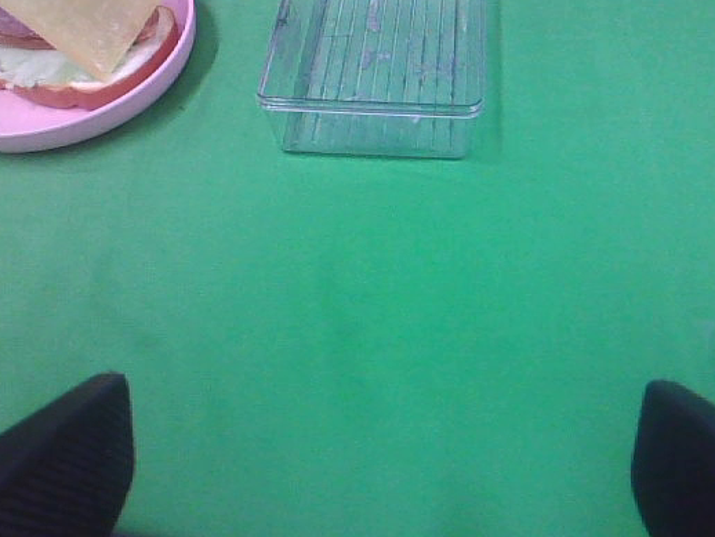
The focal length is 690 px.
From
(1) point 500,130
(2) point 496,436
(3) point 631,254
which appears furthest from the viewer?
(1) point 500,130

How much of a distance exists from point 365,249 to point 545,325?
0.352 feet

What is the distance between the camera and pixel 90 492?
0.339 ft

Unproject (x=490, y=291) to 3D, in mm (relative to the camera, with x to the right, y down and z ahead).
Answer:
(71, 13, 367)

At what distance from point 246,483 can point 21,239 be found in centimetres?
20.6

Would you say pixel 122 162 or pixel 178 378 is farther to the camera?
pixel 122 162

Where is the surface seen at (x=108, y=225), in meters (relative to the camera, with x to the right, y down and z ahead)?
(-0.146, -0.025, 0.415)

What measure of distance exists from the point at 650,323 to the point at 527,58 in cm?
20.4

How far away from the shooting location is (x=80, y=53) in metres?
0.435

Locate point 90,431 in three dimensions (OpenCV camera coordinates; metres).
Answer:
(-0.038, 0.023, 0.102)

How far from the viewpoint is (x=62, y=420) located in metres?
0.097

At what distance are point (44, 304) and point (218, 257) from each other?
9.6 centimetres

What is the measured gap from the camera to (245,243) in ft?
1.308

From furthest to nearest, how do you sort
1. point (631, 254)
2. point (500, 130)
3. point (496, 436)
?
1. point (500, 130)
2. point (631, 254)
3. point (496, 436)

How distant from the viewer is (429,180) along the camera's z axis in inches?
16.17

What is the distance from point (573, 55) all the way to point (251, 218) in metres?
0.240

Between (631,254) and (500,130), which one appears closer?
(631,254)

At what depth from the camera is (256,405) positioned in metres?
0.346

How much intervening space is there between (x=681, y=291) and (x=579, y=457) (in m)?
0.107

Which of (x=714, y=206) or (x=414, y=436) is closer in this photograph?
(x=414, y=436)

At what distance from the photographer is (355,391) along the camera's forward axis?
1.131 ft

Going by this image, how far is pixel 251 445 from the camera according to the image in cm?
33.6

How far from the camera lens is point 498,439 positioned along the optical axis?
32.5cm
